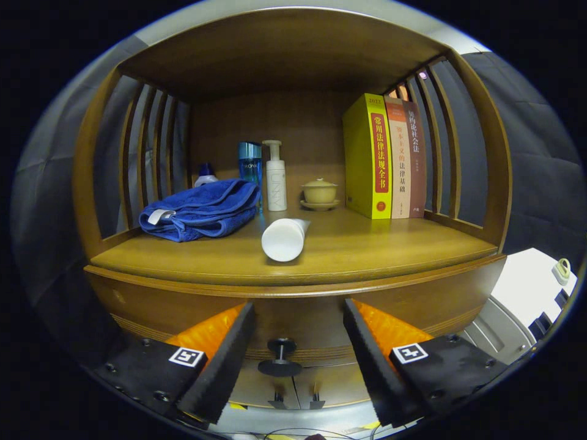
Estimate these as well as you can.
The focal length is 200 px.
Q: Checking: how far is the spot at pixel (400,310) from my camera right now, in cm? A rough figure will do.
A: It's about 14cm away.
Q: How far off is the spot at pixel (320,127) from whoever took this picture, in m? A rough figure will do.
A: It's roughly 0.49m from the lens.
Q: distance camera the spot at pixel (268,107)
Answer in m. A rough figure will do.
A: It's about 0.48m away.
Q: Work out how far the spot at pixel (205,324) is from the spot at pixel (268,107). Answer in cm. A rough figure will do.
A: Around 59cm, point to point.
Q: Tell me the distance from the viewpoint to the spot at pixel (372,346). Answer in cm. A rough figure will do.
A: It's roughly 8cm from the lens.
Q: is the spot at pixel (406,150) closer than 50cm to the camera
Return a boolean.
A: True
